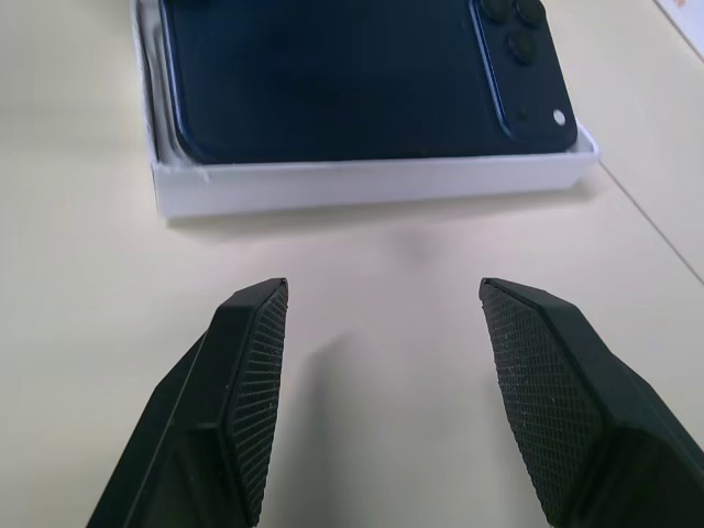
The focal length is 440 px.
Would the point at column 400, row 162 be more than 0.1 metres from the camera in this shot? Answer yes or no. yes
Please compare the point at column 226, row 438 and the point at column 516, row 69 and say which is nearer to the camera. the point at column 226, row 438
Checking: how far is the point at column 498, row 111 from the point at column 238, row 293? 0.126 metres
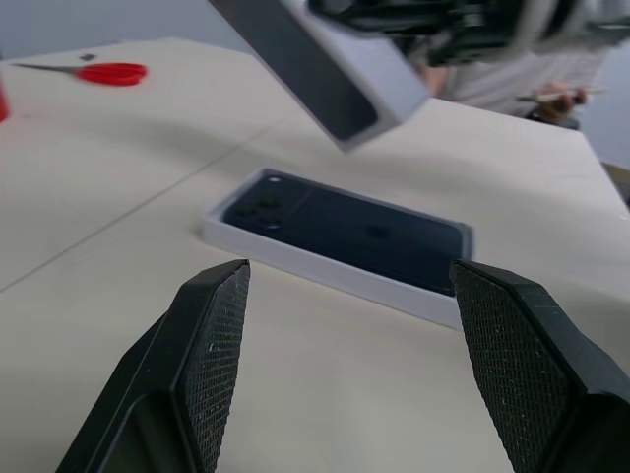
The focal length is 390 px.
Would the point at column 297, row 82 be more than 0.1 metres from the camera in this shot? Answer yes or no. yes
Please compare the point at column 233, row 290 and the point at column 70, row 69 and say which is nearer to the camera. the point at column 233, row 290
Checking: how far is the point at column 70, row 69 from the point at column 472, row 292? 0.589 metres
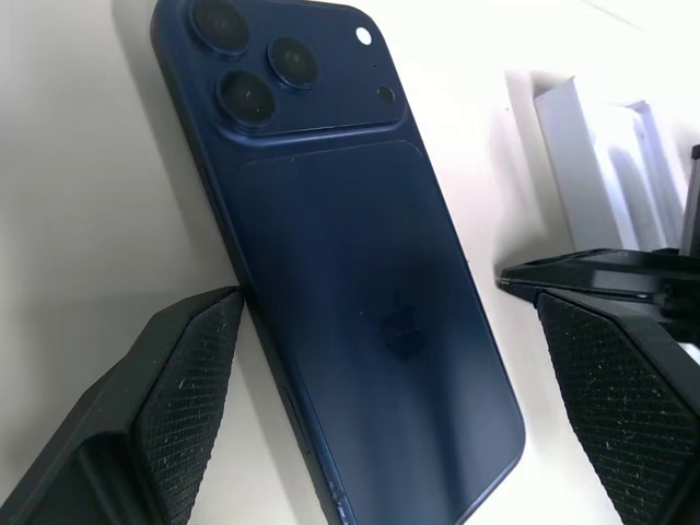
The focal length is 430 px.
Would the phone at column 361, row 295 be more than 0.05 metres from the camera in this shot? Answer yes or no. yes
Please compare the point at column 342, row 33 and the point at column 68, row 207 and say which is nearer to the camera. the point at column 68, row 207
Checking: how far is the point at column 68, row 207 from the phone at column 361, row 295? 0.068 metres
